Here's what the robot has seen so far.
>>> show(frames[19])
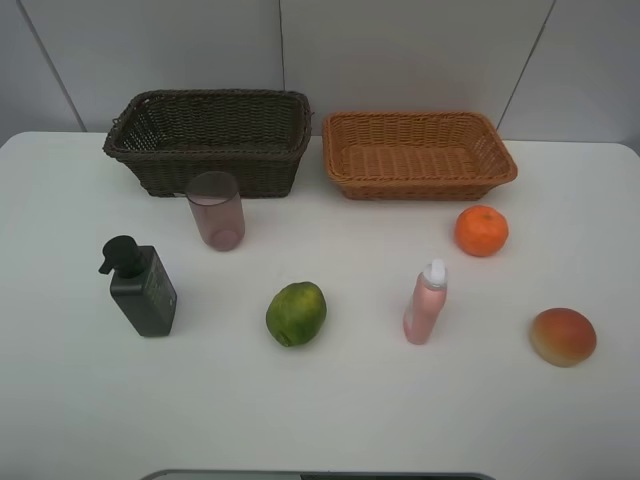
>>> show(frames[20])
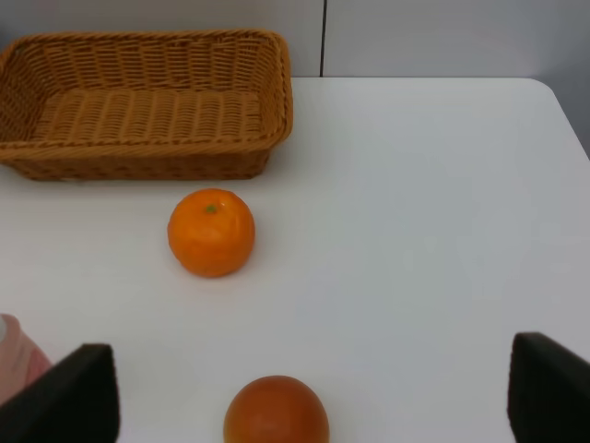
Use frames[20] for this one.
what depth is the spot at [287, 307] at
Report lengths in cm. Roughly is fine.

44cm

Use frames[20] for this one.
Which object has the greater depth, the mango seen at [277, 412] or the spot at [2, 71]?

the spot at [2, 71]

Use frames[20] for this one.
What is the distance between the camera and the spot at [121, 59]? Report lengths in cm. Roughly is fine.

60cm

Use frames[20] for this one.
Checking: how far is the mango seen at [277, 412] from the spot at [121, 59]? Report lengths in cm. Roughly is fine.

43cm

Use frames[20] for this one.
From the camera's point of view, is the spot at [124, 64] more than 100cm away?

no

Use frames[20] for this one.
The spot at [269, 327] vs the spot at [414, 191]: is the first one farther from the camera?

no

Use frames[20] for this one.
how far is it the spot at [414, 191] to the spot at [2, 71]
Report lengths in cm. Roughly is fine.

41cm

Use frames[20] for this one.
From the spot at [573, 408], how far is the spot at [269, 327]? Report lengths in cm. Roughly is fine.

35cm

